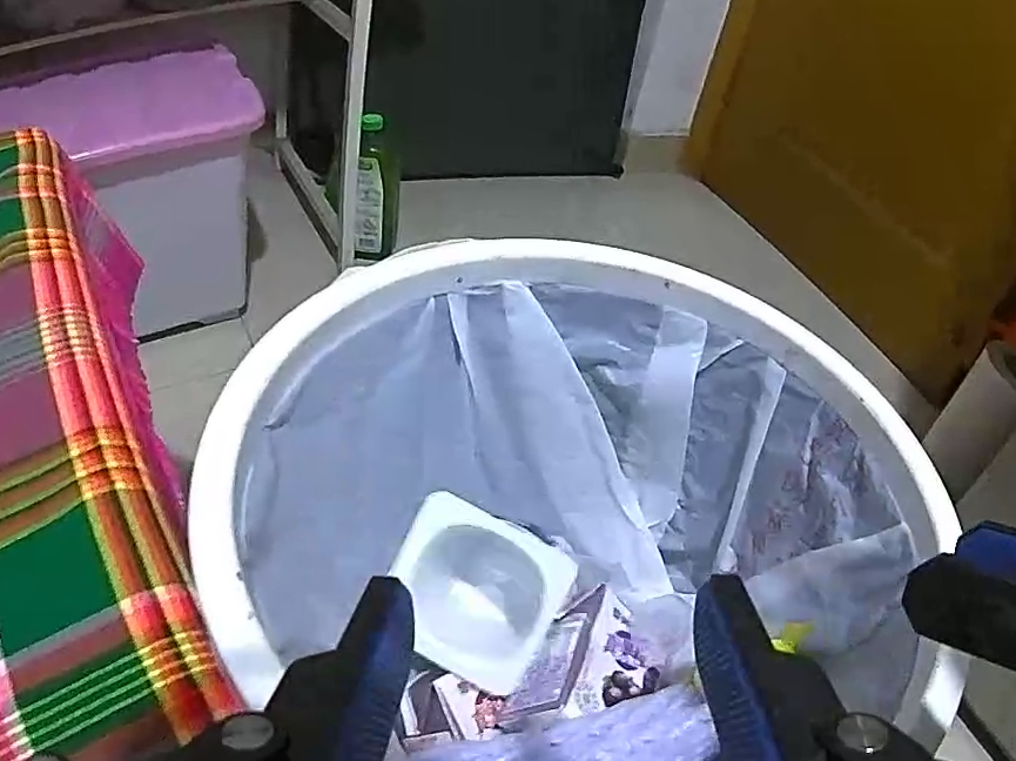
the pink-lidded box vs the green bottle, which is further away green bottle
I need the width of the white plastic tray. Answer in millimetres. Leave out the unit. 64
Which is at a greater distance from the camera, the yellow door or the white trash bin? yellow door
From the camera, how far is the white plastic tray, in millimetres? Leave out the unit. 265
